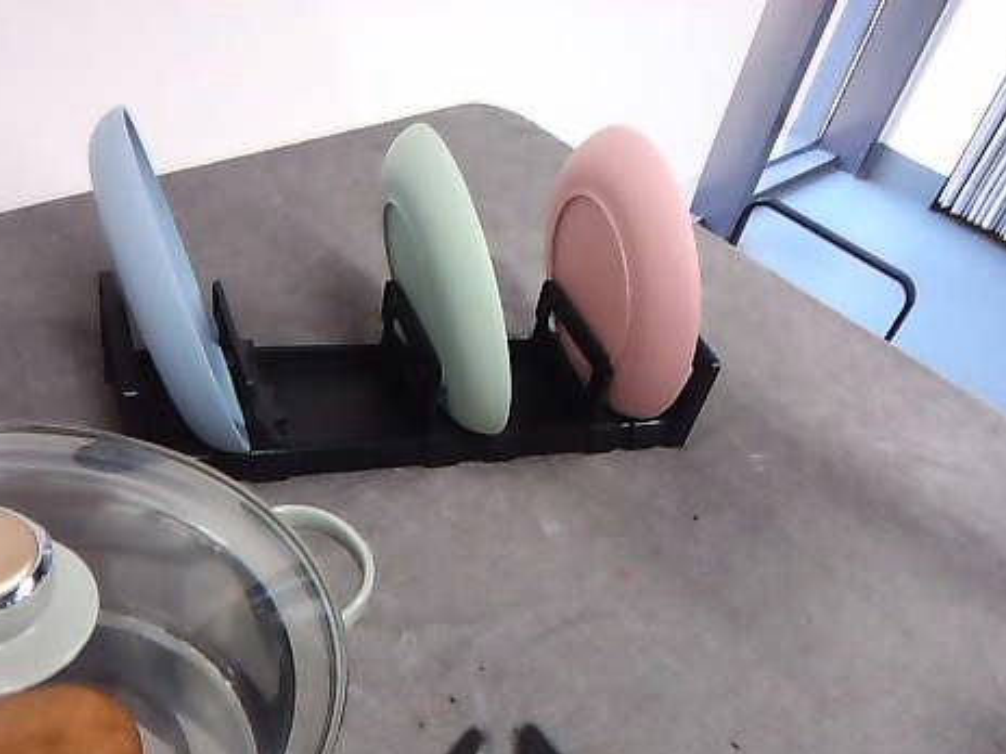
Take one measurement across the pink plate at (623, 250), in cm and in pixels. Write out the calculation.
Physical span ≈ 17.5 cm
Edges: (575, 150), (684, 381)
Apparent span = sqrt((684 - 575)^2 + (381 - 150)^2) = 255 px
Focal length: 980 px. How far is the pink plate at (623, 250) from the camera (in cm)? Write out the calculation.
Distance from the camera = focal length * physical span / apparent span = 980 * 17.5 / 255 = 67.3 cm
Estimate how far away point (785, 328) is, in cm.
93.9
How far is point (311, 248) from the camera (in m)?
0.84
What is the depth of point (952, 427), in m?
0.88
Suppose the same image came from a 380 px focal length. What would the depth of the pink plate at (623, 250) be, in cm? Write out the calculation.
Distance from the camera = focal length * physical span / apparent span = 380 * 17.5 / 255 = 26.1 cm
